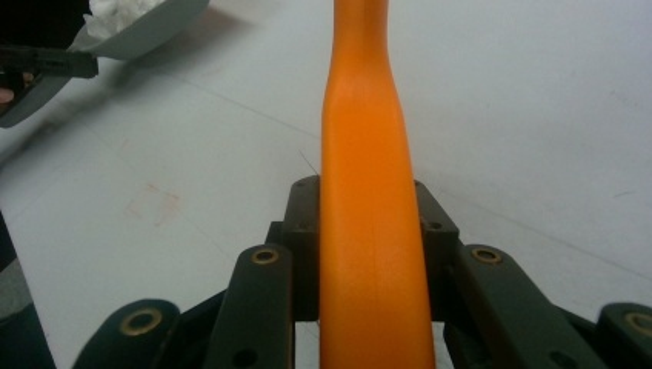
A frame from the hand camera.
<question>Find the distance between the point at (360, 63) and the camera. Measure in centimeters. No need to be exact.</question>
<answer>Roughly 10 centimeters from the viewpoint.</answer>
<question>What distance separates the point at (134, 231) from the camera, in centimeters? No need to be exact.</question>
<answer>23 centimeters.</answer>
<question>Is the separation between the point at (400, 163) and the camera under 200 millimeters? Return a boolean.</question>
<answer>true</answer>
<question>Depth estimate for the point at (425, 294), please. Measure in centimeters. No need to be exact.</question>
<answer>7 centimeters.</answer>
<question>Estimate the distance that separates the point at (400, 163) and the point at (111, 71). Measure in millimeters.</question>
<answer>About 424 millimeters, straight-line.</answer>
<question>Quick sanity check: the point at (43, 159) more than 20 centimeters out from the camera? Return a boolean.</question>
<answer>true</answer>
